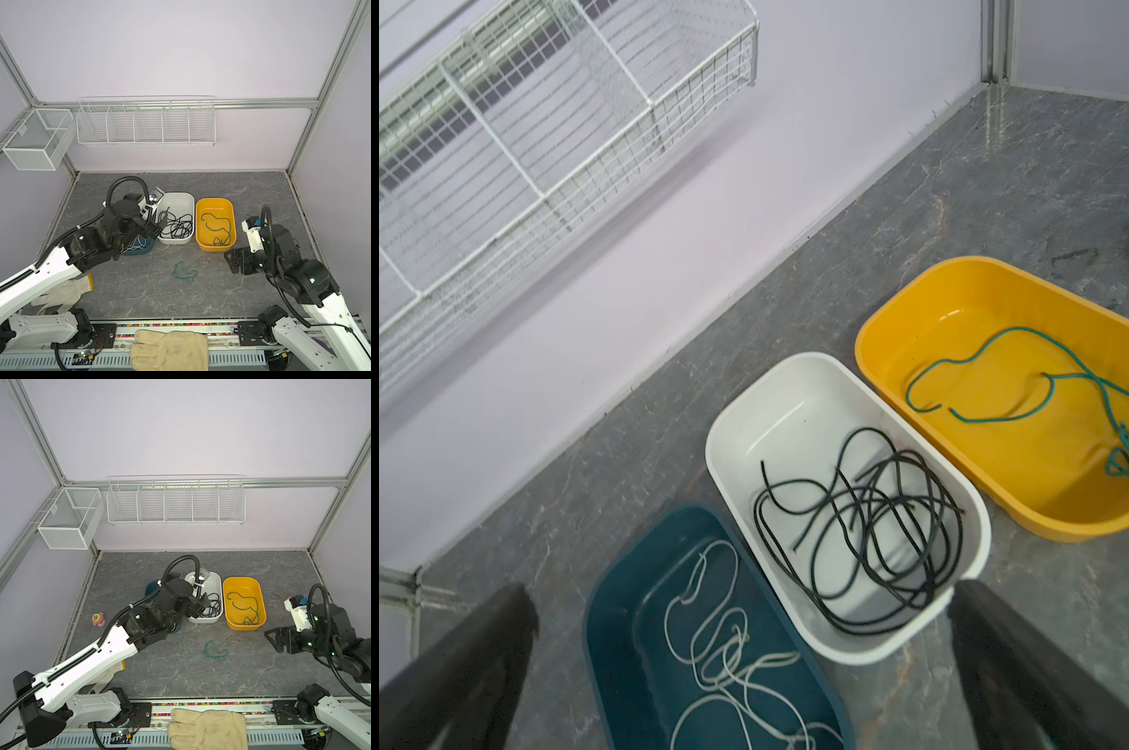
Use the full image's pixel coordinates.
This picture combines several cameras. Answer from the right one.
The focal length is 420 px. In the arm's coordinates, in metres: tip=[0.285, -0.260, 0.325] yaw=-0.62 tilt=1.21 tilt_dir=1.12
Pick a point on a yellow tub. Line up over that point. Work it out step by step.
Yellow tub: at (968, 267)
Where the gripper would land: (902, 711)
Gap right in the picture: about 0.159 m
Gap up in the picture: about 0.320 m
Picture right, in the arm's axes = (cos(yaw), sin(yaw)) = (cos(-0.62), sin(-0.62)) = (0.814, -0.581)
Picture up, in the arm's axes = (-sin(yaw), cos(yaw)) = (0.581, 0.814)
Move = gap right * picture right + gap up * picture up = 0.159 * (0.814, -0.581) + 0.320 * (0.581, 0.814) = (0.315, 0.168) m
New position = tip + move = (0.285, -0.260) + (0.315, 0.168) = (0.600, -0.092) m
Length of the move = sqrt(0.315^2 + 0.168^2) = 0.357 m
Lined up before the move (within 0.02 m)? 0.357 >= 0.02, so no
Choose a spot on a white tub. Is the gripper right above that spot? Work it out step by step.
White tub: at (773, 390)
Where the gripper would land: (902, 711)
Gap right in the picture: about -0.058 m
Gap up in the picture: about 0.260 m
Picture right, in the arm's axes = (cos(yaw), sin(yaw)) = (cos(-0.62), sin(-0.62)) = (0.814, -0.581)
Picture up, in the arm's axes = (-sin(yaw), cos(yaw)) = (0.581, 0.814)
Move = gap right * picture right + gap up * picture up = -0.058 * (0.814, -0.581) + 0.260 * (0.581, 0.814) = (0.104, 0.245) m
New position = tip + move = (0.285, -0.260) + (0.104, 0.245) = (0.389, -0.015) m
Length of the move = sqrt(0.104^2 + 0.245^2) = 0.266 m
Lined up (within 0.02 m)? 0.266 >= 0.02, so no
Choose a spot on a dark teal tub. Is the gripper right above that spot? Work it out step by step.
Dark teal tub: at (618, 618)
Where the gripper would land: (902, 711)
Gap right in the picture: about -0.247 m
Gap up in the picture: about 0.077 m
Picture right, in the arm's axes = (cos(yaw), sin(yaw)) = (cos(-0.62), sin(-0.62)) = (0.814, -0.581)
Picture up, in the arm's axes = (-sin(yaw), cos(yaw)) = (0.581, 0.814)
Move = gap right * picture right + gap up * picture up = -0.247 * (0.814, -0.581) + 0.077 * (0.581, 0.814) = (-0.156, 0.206) m
New position = tip + move = (0.285, -0.260) + (-0.156, 0.206) = (0.129, -0.054) m
Length of the move = sqrt((-0.156)^2 + 0.206^2) = 0.258 m
Lined up (within 0.02 m)? 0.258 >= 0.02, so no
